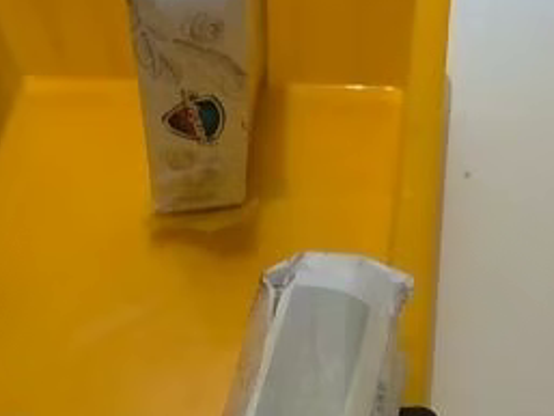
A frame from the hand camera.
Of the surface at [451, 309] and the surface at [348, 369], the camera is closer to the surface at [348, 369].
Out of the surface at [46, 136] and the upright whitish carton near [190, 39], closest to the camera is the upright whitish carton near [190, 39].
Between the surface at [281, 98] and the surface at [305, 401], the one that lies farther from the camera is the surface at [281, 98].
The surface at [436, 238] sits 23cm from the camera.
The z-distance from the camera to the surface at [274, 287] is 16cm.
